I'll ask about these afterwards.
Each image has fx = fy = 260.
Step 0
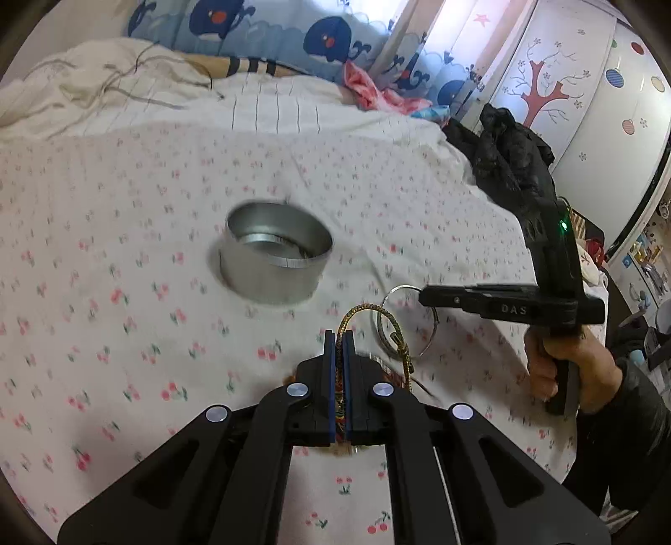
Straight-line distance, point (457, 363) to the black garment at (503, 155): 88.7 centimeters.
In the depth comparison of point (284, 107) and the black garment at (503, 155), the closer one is point (284, 107).
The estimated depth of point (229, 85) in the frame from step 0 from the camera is 60.6 centimeters.
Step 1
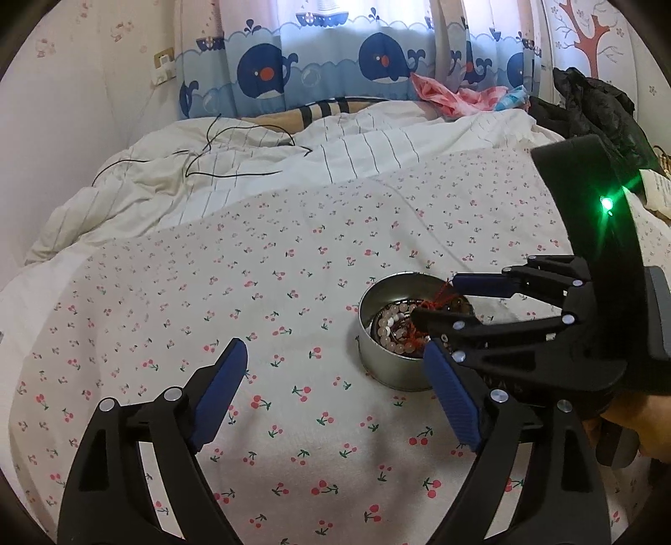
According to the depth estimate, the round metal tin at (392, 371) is 18.3 centimeters from the camera.
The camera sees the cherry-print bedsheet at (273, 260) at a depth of 33.1 centimeters.
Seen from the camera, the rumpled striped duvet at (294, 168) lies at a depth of 54.4 centimeters.
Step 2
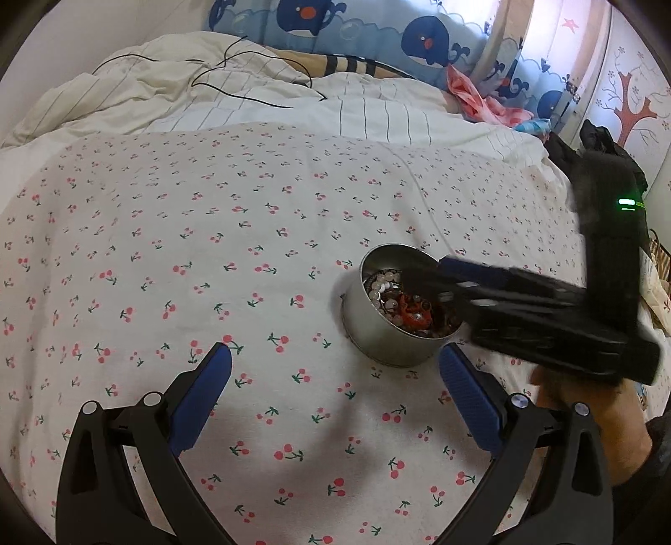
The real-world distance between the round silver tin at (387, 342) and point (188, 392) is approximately 13.8 centimeters.
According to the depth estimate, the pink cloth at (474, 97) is 65.8 centimeters from the camera.
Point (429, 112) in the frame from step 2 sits 55.0 centimeters from the camera.
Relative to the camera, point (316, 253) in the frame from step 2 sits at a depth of 25.2 centimeters.
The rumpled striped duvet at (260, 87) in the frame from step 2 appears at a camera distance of 51.9 centimeters.
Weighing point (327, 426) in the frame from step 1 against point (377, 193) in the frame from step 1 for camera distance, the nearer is point (327, 426) in the frame from step 1.
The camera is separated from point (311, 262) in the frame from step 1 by 32.6 centimeters.
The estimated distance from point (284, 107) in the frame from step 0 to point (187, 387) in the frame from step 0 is 63.5 centimeters.
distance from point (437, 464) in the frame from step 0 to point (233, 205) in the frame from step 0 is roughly 31.4 centimeters
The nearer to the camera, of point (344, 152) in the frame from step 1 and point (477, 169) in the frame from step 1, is point (477, 169) in the frame from step 1.
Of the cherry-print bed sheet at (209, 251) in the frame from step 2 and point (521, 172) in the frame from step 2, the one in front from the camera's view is the cherry-print bed sheet at (209, 251) in the frame from step 2.
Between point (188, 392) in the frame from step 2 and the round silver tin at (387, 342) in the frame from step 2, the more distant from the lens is the round silver tin at (387, 342) in the frame from step 2.
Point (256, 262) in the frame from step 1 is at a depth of 33.2 centimeters.
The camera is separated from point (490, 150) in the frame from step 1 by 51.9 centimeters.
